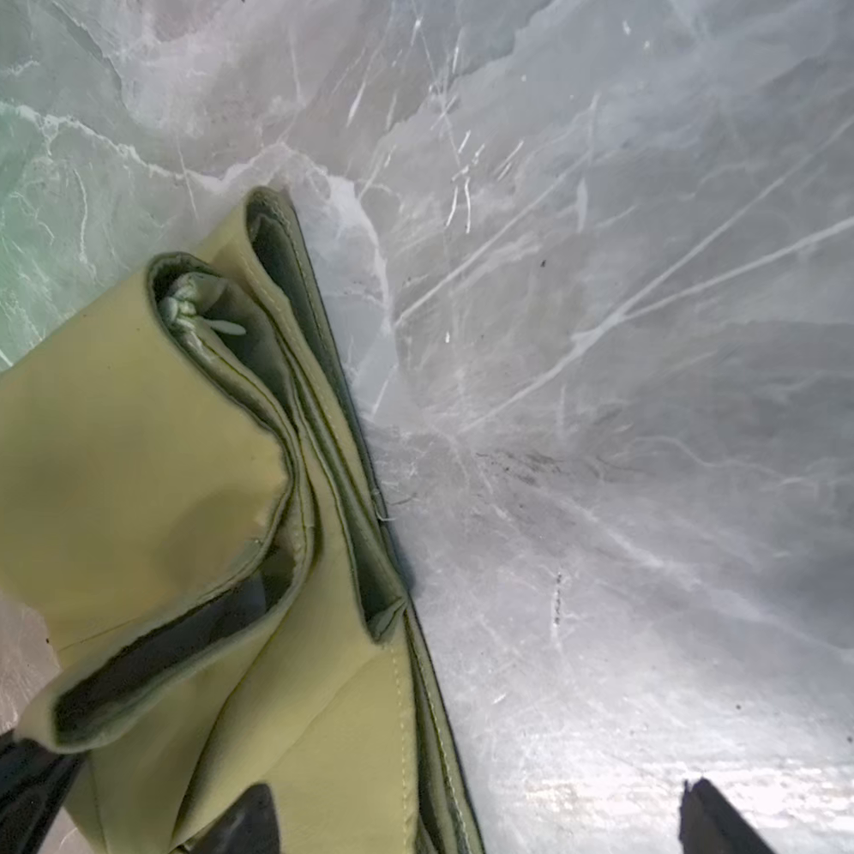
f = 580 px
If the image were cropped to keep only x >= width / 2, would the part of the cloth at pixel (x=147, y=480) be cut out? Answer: yes
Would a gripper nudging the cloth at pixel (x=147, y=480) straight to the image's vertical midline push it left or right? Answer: right
